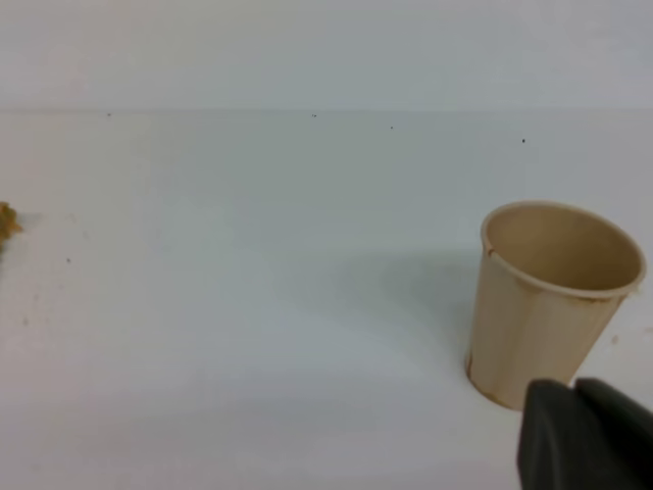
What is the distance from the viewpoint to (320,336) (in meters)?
0.355

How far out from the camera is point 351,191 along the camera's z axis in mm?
475

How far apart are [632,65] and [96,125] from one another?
48.7cm

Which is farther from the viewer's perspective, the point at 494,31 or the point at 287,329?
the point at 494,31

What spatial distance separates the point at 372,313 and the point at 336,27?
0.290 metres

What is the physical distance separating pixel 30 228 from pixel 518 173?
37.0 cm

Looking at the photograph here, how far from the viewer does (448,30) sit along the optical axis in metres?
0.550

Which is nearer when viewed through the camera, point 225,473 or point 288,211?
point 225,473

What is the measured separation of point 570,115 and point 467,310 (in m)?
0.306

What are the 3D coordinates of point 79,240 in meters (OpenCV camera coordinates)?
(-0.156, -0.015, 0.413)

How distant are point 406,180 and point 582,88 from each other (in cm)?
22.8

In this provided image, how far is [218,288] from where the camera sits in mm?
382

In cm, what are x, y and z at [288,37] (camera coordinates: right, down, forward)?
(-2.4, -19.7, 54.3)

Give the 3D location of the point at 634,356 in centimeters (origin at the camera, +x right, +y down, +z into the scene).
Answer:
(18.0, 5.3, 35.3)

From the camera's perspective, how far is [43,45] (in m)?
0.534

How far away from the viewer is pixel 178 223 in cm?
43.3

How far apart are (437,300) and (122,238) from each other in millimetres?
211

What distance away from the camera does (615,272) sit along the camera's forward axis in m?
0.285

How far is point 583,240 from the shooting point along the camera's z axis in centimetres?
30.3

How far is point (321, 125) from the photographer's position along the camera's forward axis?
55.5 cm

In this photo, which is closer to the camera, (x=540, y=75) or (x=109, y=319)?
(x=109, y=319)
